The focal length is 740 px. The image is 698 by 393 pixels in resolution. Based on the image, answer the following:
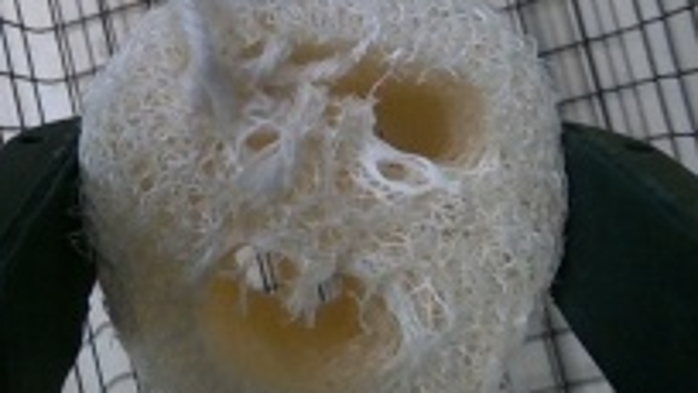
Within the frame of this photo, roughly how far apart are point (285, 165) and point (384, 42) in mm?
15

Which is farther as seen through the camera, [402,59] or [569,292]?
[569,292]

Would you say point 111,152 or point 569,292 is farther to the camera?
point 569,292

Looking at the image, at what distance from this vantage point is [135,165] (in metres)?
0.069

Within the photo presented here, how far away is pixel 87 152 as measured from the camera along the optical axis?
7.3 cm

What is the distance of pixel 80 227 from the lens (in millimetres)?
83

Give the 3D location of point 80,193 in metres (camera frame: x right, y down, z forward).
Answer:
(-0.030, 0.000, 0.080)

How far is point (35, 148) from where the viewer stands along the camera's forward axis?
0.084 m

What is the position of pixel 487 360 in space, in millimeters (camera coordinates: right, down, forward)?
(14, 16, 80)

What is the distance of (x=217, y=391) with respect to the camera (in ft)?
0.253

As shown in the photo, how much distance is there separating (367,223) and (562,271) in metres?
0.031

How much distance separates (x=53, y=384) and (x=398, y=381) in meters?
0.036

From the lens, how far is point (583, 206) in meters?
0.089

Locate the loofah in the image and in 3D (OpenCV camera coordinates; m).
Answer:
[319,199], at (-0.003, 0.000, 0.073)

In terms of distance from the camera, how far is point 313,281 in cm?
7.6

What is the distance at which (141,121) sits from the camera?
0.068m

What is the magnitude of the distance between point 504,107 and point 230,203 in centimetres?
2.8
